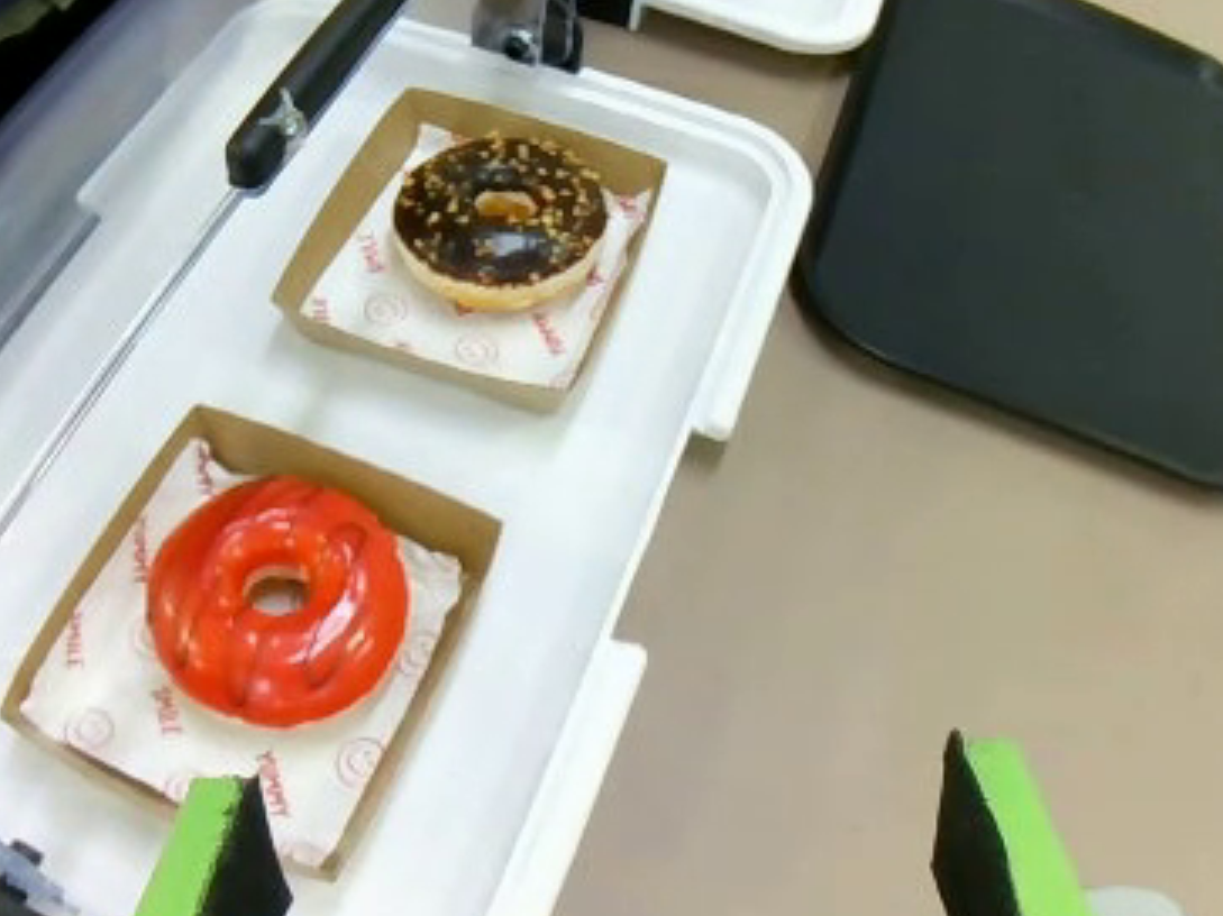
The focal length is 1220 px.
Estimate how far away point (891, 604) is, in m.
0.46
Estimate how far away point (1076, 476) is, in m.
0.50
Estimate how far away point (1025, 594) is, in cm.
47.0
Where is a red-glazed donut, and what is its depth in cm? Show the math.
Pixel: (261, 668)
Edge pixels: (157, 561), (400, 642)
Size in pixels = sqrt((400 - 157)**2 + (642 - 561)**2) = 256 px
Actual size ~ 8.9 cm
Distance = focal length * actual size / size in pixels = 1220 * 8.9 / 256 = 42.4 cm
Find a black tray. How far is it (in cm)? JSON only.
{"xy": [1046, 217], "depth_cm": 58.9}
